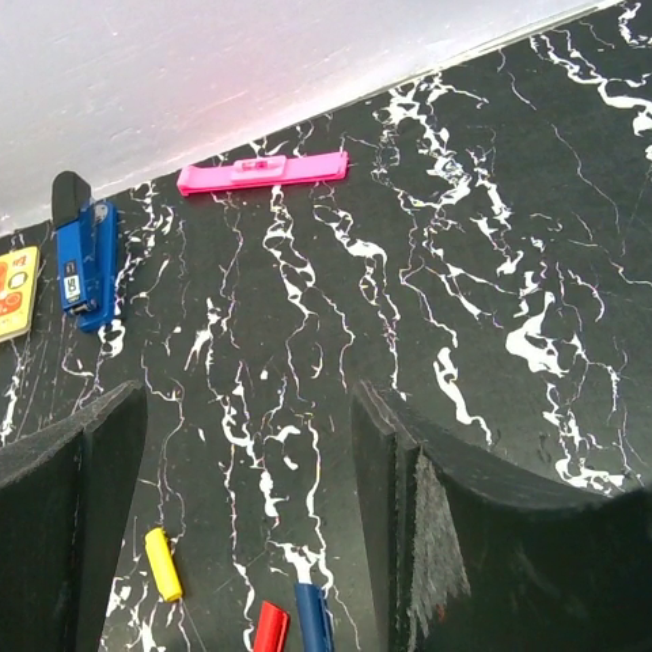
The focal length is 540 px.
Which side edge, left or right, could the yellow pen cap at (169, 584) reach with the shorter sideways trip?
=> Left.
If a plate must go to the right of both the red cap at (277, 621) and the yellow pen cap at (169, 584) in the image, which one must it go beside, the red cap at (277, 621) or the yellow pen cap at (169, 584)?
=> The red cap.
